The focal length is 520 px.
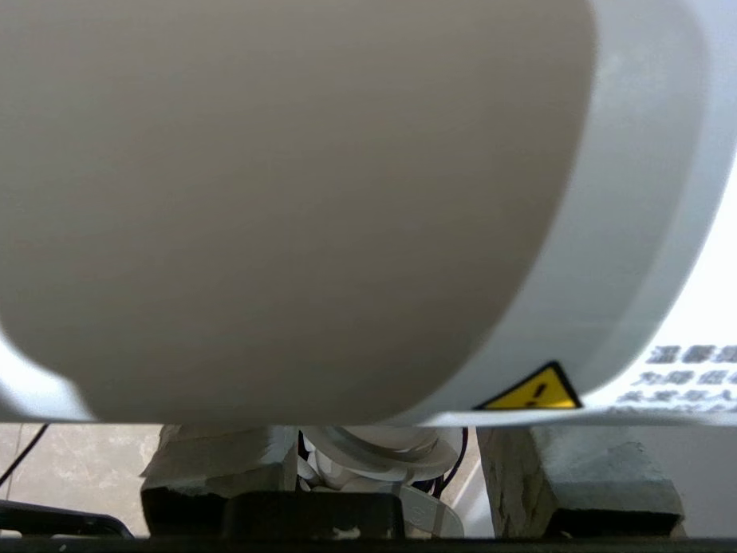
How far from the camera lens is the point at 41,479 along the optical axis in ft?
3.632

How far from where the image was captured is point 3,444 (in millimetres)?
1030

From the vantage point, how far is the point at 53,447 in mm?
1089

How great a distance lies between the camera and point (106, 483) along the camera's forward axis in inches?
45.77

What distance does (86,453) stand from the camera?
1.124 m

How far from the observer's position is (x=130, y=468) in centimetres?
116.6

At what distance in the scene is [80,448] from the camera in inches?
43.94
